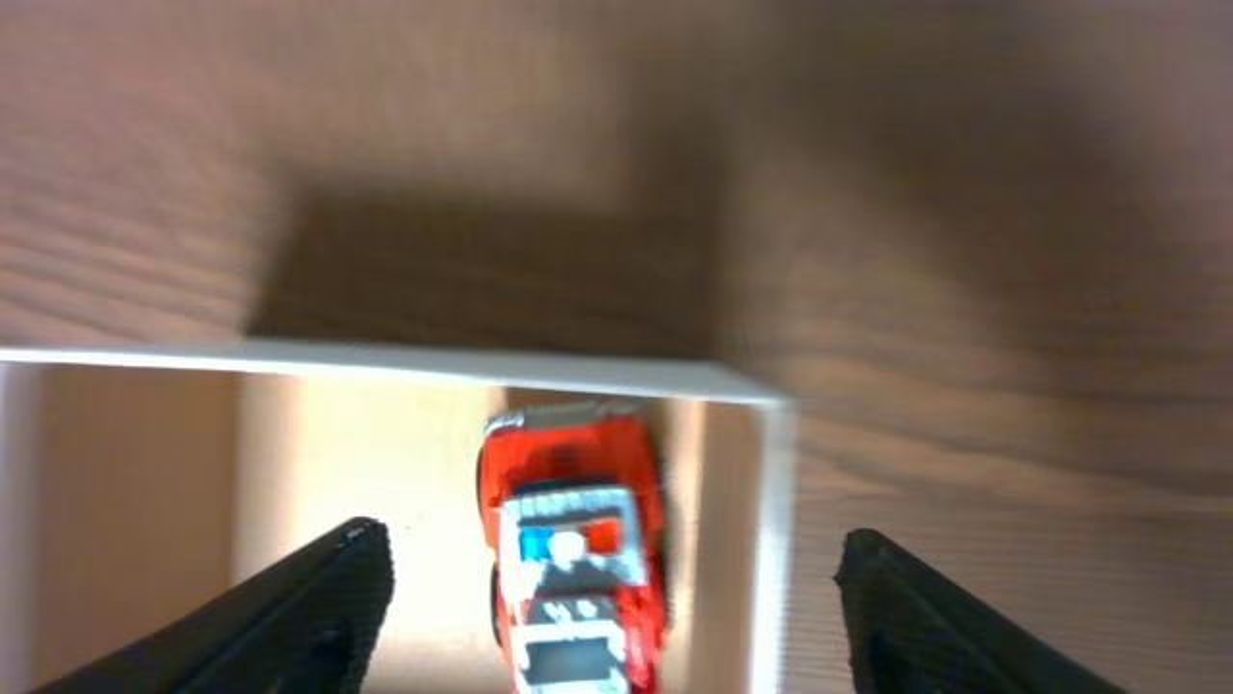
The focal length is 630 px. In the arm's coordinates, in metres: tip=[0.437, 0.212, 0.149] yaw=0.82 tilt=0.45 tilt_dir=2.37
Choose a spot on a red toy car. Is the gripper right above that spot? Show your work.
Red toy car: at (567, 475)
Where the gripper would land: (608, 461)
Offset right in the picture ≈ -0.014 m
Offset up in the picture ≈ -0.004 m
Picture right, in the arm's axes = (cos(yaw), sin(yaw)) = (cos(0.82), sin(0.82)) = (0.682, 0.731)
Picture up, in the arm's axes = (-sin(yaw), cos(yaw)) = (-0.731, 0.682)
Move = offset right × picture right + offset up × picture up = -0.014 × (0.682, 0.731) + (-0.004) × (-0.731, 0.682) = (-0.007, -0.013) m
Target = tip + move = (0.437, 0.212) + (-0.007, -0.013) = (0.430, 0.199) m
Length of the move = √((-0.007)² + (-0.013)²) = 0.015 m
Lined up (within 0.02 m)? 0.015 < 0.02, so yes
